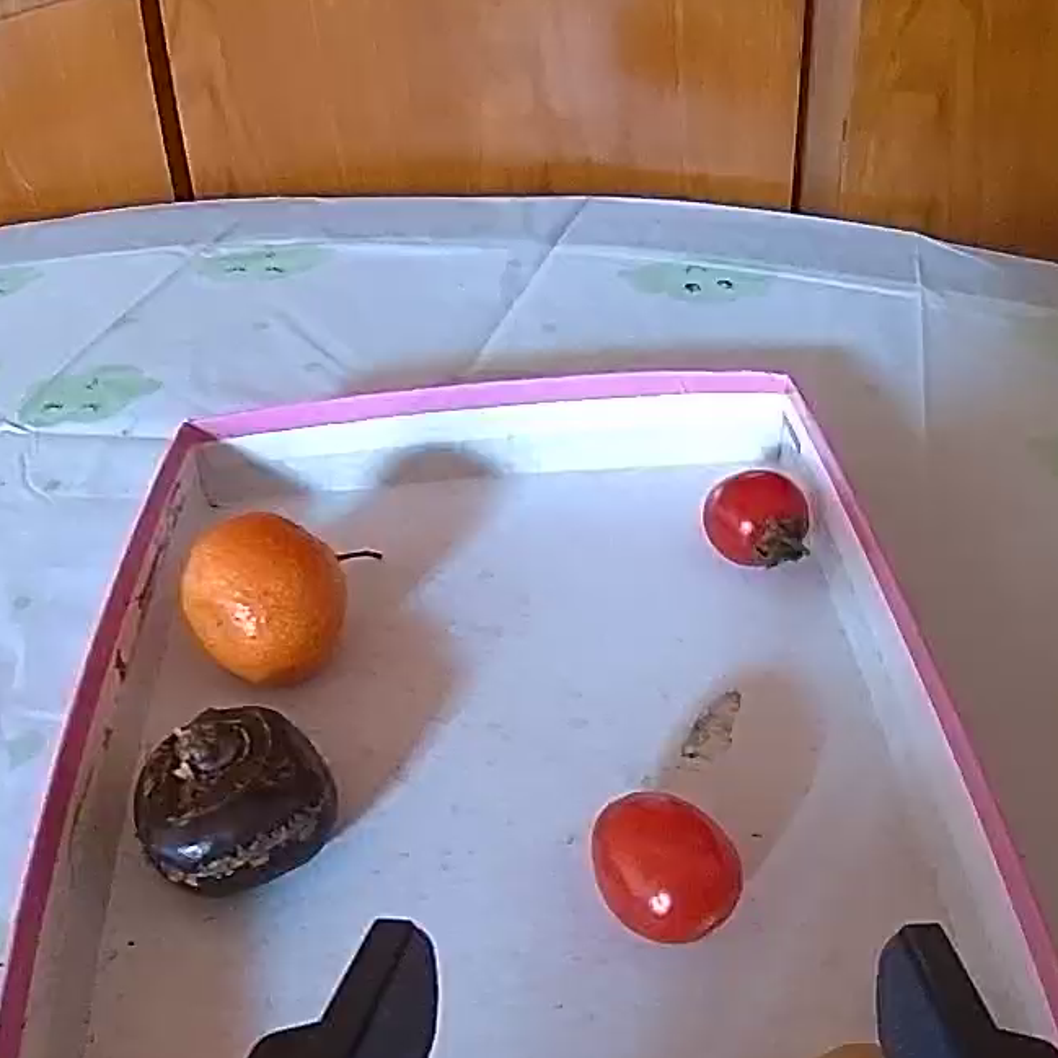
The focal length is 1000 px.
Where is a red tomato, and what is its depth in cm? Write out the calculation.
Position in the image: (664, 861)
Edges: (604, 808), (720, 923)
Size in pixels = sqrt((720 - 604)^2 + (923 - 808)^2) = 163 px
Actual size ≈ 3.1 cm
Depth = focal length * actual size / size in pixels = 1000 * 3.1 / 163 = 19.0 cm
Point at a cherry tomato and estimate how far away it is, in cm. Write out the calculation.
Position in the image: (755, 515)
Edges: (703, 517), (809, 517)
Size in pixels = 809 - 703 = 106 px
Actual size ≈ 2.8 cm
Depth = focal length * actual size / size in pixels = 1000 * 2.8 / 106 = 26.4 cm
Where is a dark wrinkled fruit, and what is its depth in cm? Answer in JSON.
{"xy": [238, 788], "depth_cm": 18.6}
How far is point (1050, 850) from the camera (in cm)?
21.8
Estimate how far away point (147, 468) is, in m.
0.309
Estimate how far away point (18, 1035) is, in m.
0.148
